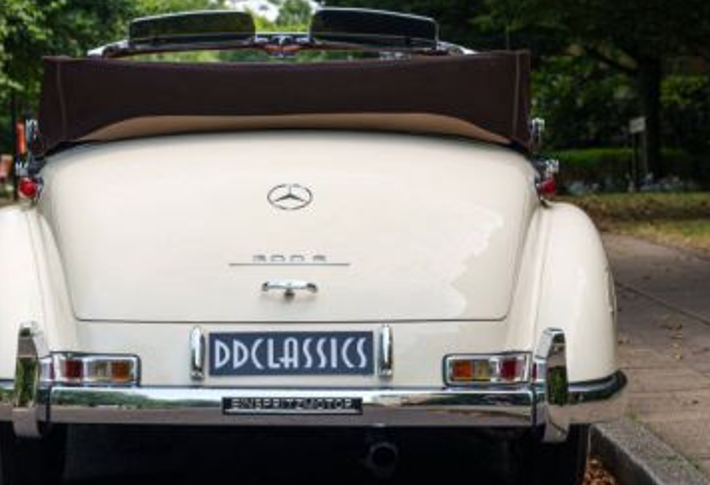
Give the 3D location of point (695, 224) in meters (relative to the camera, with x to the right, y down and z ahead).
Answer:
(3.95, -0.21, 19.48)

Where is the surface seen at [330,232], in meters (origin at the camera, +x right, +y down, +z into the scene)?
(-0.08, -0.03, 5.14)

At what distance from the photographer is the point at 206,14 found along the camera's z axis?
6835 mm

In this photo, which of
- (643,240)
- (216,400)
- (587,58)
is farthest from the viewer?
(587,58)

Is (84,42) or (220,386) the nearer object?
(220,386)

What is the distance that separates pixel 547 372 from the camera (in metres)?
5.03

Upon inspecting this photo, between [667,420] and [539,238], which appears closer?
[539,238]

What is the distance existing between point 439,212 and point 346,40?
1.89m

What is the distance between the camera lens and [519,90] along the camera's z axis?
579 centimetres

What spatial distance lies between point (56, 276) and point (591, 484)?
2.09 metres

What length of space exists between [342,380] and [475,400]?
1.31 feet

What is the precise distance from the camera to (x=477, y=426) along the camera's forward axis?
4957 millimetres

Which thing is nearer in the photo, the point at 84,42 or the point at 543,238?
the point at 543,238

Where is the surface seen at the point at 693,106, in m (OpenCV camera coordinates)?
(7.54, -3.03, 37.41)

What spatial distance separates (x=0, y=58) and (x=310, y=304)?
32.2 metres

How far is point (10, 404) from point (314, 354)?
0.93 m

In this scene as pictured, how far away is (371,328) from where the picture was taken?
4.98 m

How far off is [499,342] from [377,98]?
1.08 metres

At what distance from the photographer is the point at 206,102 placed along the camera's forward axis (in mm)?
5683

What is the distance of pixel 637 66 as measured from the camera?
3346 cm

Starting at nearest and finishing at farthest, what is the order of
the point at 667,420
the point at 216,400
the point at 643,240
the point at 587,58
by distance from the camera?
the point at 216,400 < the point at 667,420 < the point at 643,240 < the point at 587,58

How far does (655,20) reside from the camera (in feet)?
69.9

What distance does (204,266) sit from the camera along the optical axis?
507cm
